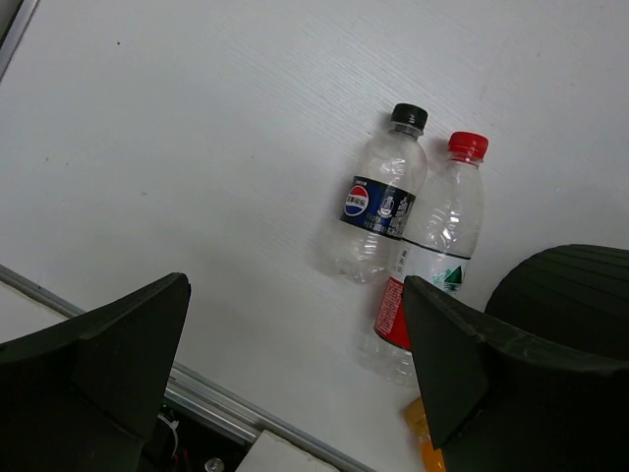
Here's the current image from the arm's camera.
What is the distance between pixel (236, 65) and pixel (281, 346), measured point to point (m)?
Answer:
0.273 meters
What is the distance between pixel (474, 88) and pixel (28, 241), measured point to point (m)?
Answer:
0.446 meters
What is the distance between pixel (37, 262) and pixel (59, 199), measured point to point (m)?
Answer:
0.067 meters
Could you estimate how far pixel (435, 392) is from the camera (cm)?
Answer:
11.1 centimeters
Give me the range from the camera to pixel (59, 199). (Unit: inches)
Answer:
14.3 inches
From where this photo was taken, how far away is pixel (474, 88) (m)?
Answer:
0.355 meters
